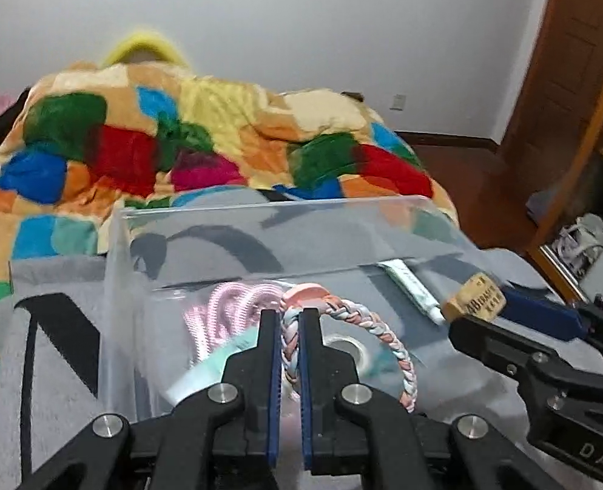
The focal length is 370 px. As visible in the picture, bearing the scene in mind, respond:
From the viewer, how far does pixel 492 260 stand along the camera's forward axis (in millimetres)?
380

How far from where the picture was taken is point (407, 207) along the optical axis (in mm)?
312

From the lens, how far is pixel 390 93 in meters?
1.868

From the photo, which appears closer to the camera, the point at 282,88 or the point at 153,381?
the point at 153,381

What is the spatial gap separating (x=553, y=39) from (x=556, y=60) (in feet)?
0.459

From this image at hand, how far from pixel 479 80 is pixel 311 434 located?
2429 mm

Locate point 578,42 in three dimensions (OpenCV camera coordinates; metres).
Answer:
(1.589, -1.119, 1.439)

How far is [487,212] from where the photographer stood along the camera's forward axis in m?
1.678

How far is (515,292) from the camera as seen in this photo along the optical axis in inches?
7.01

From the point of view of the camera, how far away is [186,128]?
0.703 metres

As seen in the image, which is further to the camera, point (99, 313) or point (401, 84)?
point (401, 84)

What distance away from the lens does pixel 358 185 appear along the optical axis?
64.4cm

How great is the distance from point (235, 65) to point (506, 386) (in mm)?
1638

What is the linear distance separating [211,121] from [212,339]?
62.8 cm

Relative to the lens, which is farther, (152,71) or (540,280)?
(152,71)

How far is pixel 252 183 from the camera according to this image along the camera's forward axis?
69.0 centimetres

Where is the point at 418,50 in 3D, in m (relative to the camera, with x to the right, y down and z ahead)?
(0.630, -1.025, 1.725)
